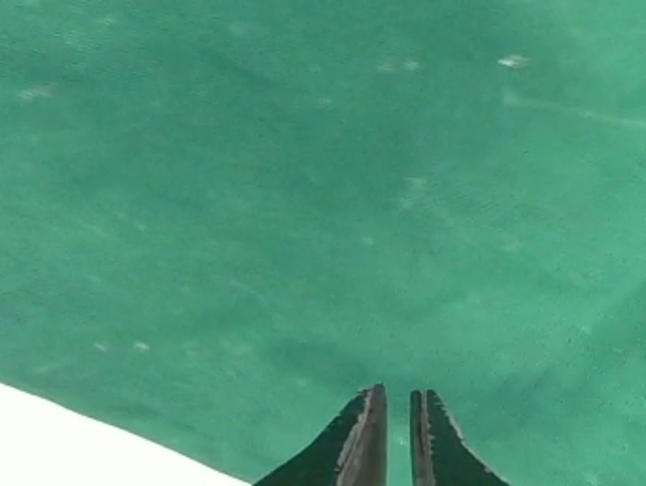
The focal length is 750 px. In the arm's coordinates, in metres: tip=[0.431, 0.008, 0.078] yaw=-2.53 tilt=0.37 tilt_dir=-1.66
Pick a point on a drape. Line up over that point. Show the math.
Drape: at (488, 138)
Spot straight below the gripper: (358, 258)
Gap right in the picture ≈ 0.033 m
Gap up in the picture ≈ 0.031 m
Picture right, in the arm's axes = (cos(yaw), sin(yaw)) = (cos(-2.53), sin(-2.53)) = (-0.819, -0.574)
Picture up, in the arm's axes = (-sin(yaw), cos(yaw)) = (0.574, -0.819)
Move = gap right * picture right + gap up * picture up = 0.033 * (-0.819, -0.574) + 0.031 * (0.574, -0.819) = (-0.009, -0.044) m
Goal = tip + move = (0.431, 0.008) + (-0.009, -0.044) = (0.422, -0.036) m
Distance to move = sqrt((-0.009)^2 + (-0.044)^2) = 0.045 m
Lined up to begin with (within 0.02 m)? 0.045 >= 0.02, so no
